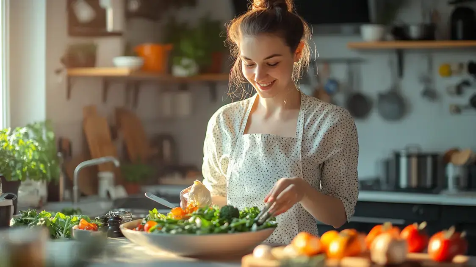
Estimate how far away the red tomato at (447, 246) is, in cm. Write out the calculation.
Edges: (428, 244), (467, 244)
Physical size ≈ 8.0 cm
Apparent size = 467 − 428 = 39 px
Focal length ≈ 600 px
Depth = focal length × physical size ÷ apparent size = 600 × 8.0 ÷ 39 = 123.1 cm
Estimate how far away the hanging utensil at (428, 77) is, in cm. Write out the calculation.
Edges: (428, 53), (435, 101)
Physical size ≈ 30.2 cm
Apparent size = √((435 − 428)² + (101 − 53)²) = 49 px
Depth = focal length × physical size ÷ apparent size = 600 × 30.2 ÷ 49 = 369.8 cm
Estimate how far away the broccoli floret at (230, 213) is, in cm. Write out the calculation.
Edges: (219, 213), (239, 213)
Physical size ≈ 4.9 cm
Apparent size = 239 − 219 = 20 px
Depth = focal length × physical size ÷ apparent size = 600 × 4.9 ÷ 20 = 147.0 cm
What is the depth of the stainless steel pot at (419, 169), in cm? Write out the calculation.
Edges: (395, 172), (443, 172)
Physical size ≈ 28.0 cm
Apparent size = 443 − 395 = 48 px
Depth = focal length × physical size ÷ apparent size = 600 × 28.0 ÷ 48 = 350.0 cm
